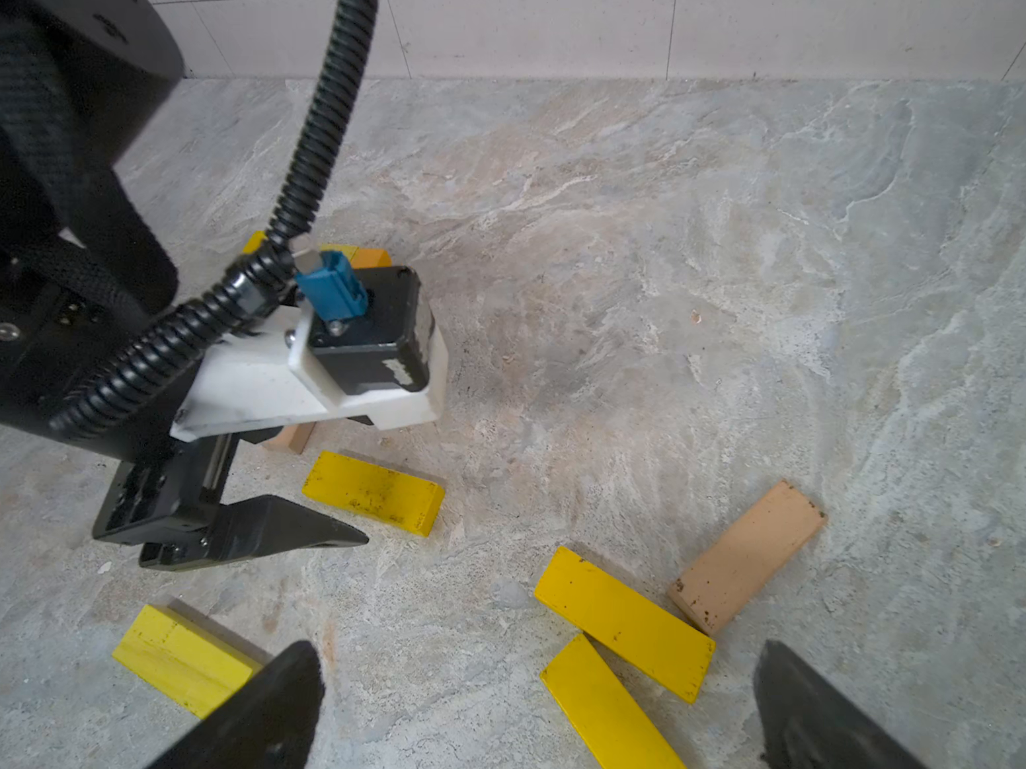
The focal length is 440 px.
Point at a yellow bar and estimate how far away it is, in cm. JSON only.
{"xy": [348, 483], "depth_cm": 28.9}
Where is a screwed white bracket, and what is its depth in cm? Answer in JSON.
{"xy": [260, 384], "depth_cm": 15.1}
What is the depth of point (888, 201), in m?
0.35
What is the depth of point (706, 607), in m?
0.23
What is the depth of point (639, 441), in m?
0.29
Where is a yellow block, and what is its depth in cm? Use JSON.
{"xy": [652, 637], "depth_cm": 22.5}
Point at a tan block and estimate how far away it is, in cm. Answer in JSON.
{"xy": [781, 522], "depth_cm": 24.1}
